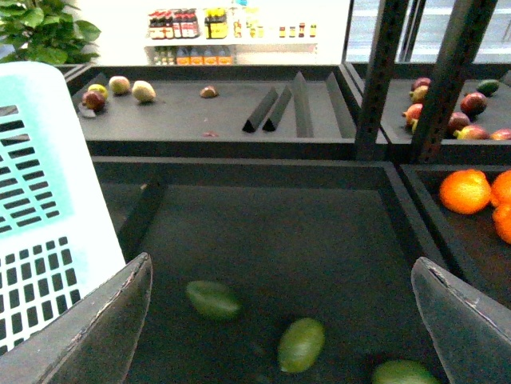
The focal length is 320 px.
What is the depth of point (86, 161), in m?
0.25
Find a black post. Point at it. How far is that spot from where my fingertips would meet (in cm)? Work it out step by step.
Where the fingertips would meet: pixel (280, 267), depth ~ 10.0 cm
Black post: pixel (471, 16), depth ~ 59.0 cm
Ahead = object depth - fingertip depth = 59.0 - 10.0 = 49.0 cm
Right of the fingertips ~ 39.6 cm
Down from the fingertips ~ -35.8 cm
Distance = sqrt(ahead**2 + right**2 + down**2) = sqrt(49.0**2 + 39.6**2 + (-35.8)**2) = 72.5 cm
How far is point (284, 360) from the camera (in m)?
0.44
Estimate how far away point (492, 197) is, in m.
0.72
